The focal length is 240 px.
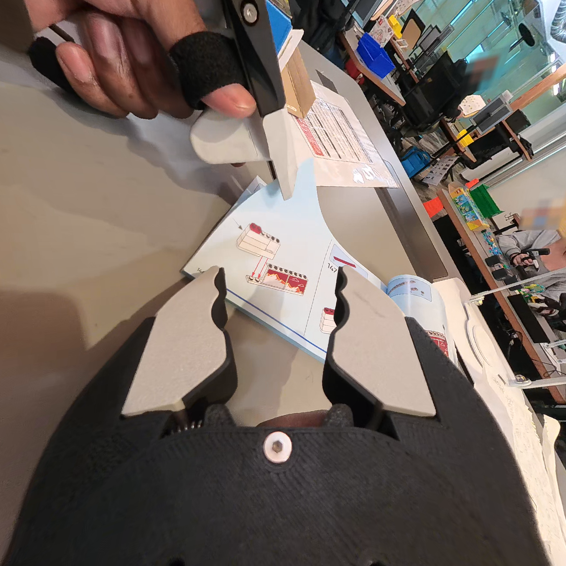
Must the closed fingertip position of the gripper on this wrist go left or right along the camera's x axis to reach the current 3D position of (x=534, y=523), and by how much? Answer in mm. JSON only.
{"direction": "right", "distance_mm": 47}

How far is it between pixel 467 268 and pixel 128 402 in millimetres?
1776

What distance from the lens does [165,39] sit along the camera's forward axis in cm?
10.8

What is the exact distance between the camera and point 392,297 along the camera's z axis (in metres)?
0.248

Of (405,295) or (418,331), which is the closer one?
(418,331)

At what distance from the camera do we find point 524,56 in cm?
456.9

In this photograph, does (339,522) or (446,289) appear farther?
(446,289)

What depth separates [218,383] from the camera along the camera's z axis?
0.070 meters

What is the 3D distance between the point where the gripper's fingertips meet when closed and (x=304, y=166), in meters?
0.133

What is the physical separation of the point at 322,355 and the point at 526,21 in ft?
26.783

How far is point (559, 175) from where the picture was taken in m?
4.997

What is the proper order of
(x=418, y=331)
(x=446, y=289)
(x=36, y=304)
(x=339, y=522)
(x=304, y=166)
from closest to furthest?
(x=339, y=522) < (x=418, y=331) < (x=36, y=304) < (x=304, y=166) < (x=446, y=289)

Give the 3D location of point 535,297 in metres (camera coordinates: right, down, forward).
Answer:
(1.519, 0.088, 1.427)

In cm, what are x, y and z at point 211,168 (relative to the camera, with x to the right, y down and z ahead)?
(-6.0, -9.7, 20.1)

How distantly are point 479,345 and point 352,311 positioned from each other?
15.11 inches

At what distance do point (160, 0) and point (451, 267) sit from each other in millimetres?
524

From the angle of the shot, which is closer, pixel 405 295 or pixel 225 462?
pixel 225 462

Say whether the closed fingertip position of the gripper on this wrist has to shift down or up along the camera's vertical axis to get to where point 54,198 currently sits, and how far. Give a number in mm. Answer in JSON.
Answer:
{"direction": "up", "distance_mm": 37}

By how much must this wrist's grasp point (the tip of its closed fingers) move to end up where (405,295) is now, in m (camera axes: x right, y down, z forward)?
(0.125, 0.021, 0.095)

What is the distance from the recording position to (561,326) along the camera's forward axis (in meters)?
1.387

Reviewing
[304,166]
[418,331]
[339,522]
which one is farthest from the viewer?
[304,166]

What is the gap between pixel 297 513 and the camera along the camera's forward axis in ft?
0.135

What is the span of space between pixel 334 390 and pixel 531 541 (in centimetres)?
4.4

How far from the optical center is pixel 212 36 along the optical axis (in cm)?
11.0

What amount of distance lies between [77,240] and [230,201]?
4.20 inches

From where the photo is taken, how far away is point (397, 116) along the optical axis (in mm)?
4034

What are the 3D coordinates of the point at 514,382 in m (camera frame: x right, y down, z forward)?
(0.355, 0.153, 0.365)
